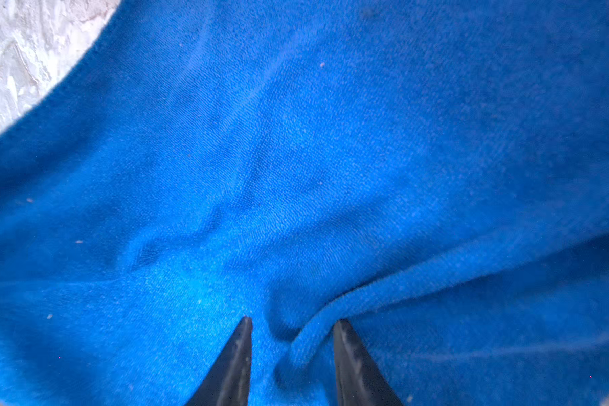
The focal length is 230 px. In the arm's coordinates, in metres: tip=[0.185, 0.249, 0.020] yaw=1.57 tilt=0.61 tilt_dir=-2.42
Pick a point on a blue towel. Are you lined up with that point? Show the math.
Blue towel: at (299, 176)
Where the gripper would land if lowered straight down: (296, 322)
Error right in the image ≈ 0.002 m
Error up in the image ≈ 0.059 m
Image right, in the arm's axes = (cos(yaw), sin(yaw)) = (cos(1.57), sin(1.57)) = (0.001, 1.000)
Image up, in the arm's axes = (-sin(yaw), cos(yaw)) = (-1.000, 0.001)
Move = error right × image right + error up × image up = 0.002 × (0.001, 1.000) + 0.059 × (-1.000, 0.001) = (-0.059, 0.002) m
Goal = tip + move = (0.185, 0.249) + (-0.059, 0.002) = (0.126, 0.251) m
Distance to move = √((-0.059)² + 0.002²) = 0.059 m
Lined up (within 0.02 m)? 0.059 ≥ 0.02, so no
